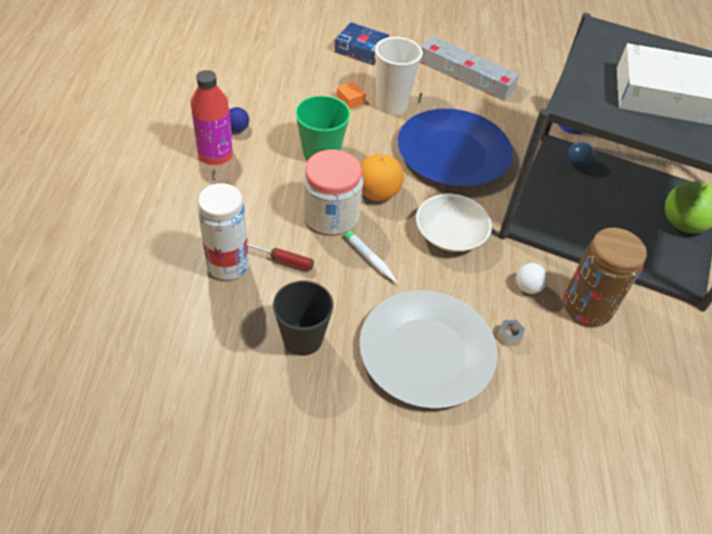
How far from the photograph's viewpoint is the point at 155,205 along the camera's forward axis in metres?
1.084

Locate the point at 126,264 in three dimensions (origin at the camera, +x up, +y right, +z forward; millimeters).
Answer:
(4, -330, 1009)

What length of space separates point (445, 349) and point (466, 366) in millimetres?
37

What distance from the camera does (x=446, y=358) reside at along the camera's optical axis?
0.939 m

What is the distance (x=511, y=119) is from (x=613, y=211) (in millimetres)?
268

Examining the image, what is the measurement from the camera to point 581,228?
1.095 m

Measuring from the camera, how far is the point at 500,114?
128.2 centimetres

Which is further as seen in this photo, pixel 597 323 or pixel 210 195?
pixel 597 323

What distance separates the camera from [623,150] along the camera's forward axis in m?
1.240

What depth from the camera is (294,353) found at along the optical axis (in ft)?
3.048

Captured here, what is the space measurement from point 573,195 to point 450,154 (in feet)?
0.705

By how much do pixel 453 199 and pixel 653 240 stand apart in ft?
1.036

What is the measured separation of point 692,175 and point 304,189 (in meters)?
0.682

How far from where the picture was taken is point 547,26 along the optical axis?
147.9 cm

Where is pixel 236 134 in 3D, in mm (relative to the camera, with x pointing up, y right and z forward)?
(227, -204, 1200)

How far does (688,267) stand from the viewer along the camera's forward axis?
105.9 cm

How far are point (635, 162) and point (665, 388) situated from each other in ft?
1.431

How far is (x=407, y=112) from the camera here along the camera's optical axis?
4.155 ft

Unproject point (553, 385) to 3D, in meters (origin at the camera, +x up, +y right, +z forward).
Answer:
(-0.157, 0.261, 0.929)
